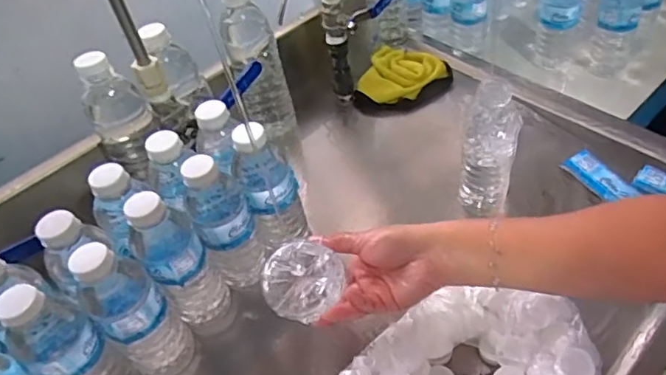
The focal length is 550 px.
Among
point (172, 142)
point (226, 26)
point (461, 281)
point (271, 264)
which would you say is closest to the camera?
point (271, 264)

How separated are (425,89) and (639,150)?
0.30m

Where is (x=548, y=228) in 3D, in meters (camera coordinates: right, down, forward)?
(0.175, 0.033, 0.431)

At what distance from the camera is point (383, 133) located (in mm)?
801

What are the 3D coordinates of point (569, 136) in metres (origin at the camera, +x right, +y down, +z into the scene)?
(0.314, -0.067, 0.700)

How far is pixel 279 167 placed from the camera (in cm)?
56.3

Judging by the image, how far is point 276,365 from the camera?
64.6 cm

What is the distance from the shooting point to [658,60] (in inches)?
33.12

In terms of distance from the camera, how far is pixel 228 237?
0.55m

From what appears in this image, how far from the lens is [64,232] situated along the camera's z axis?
49.3cm

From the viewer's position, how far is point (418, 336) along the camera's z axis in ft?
1.71

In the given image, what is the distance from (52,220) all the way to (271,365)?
0.28m

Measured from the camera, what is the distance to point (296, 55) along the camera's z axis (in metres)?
0.83

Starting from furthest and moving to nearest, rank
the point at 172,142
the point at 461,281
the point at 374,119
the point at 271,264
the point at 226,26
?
1. the point at 374,119
2. the point at 226,26
3. the point at 172,142
4. the point at 461,281
5. the point at 271,264

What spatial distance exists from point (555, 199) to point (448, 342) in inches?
9.43

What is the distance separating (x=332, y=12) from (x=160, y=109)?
0.818 feet

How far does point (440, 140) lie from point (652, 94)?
363mm

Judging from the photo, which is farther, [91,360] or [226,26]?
[226,26]

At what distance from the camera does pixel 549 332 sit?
487 millimetres

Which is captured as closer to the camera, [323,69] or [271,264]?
[271,264]

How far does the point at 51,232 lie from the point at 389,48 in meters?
0.53

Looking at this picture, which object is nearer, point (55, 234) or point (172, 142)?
point (55, 234)

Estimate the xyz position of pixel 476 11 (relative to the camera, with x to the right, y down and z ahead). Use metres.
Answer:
(0.216, -0.265, 0.815)
